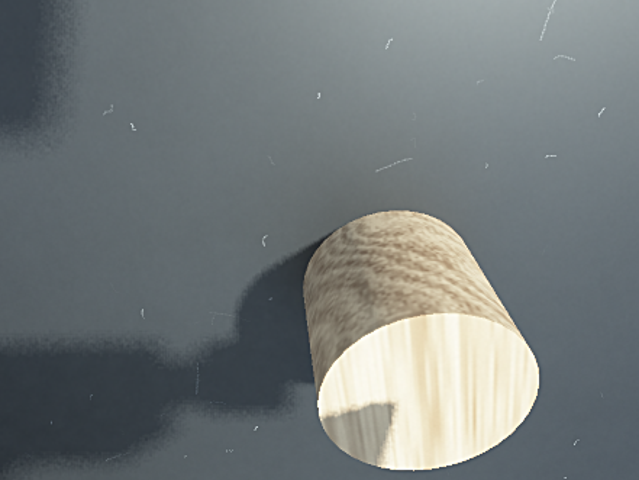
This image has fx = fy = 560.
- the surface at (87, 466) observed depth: 23.6 cm
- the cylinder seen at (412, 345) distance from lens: 14.5 cm
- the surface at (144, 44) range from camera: 15.1 cm
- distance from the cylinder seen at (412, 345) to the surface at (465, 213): 6.1 cm
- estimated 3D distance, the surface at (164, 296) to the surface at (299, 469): 10.8 cm
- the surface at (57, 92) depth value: 15.4 cm
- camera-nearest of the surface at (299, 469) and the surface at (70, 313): the surface at (70, 313)
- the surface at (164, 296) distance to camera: 19.4 cm
